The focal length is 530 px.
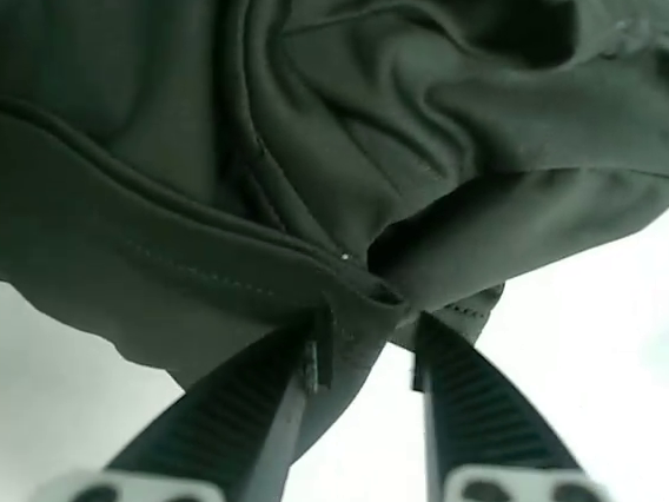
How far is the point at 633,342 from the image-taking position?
151mm

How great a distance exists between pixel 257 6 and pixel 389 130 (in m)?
0.036

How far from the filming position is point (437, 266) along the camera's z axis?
122 mm

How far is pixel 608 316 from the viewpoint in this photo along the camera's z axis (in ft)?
0.486

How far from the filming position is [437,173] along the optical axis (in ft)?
0.384

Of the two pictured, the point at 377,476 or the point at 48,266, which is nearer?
the point at 48,266

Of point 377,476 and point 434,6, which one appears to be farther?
point 377,476

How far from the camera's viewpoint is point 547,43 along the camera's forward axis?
103 millimetres

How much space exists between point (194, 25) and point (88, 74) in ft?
0.087

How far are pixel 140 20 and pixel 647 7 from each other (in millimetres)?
102

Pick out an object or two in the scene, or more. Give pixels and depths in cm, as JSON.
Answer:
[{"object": "dark shirt", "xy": [328, 147], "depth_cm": 11.5}]

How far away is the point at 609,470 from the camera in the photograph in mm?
174

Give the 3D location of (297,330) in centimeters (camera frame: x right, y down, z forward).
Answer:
(-0.9, 1.9, 12.4)

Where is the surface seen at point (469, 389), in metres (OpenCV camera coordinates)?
(0.026, 0.027, 0.102)

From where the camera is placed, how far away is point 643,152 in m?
0.113

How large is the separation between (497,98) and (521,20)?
0.015m

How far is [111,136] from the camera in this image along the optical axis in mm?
119

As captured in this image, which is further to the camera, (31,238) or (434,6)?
(31,238)
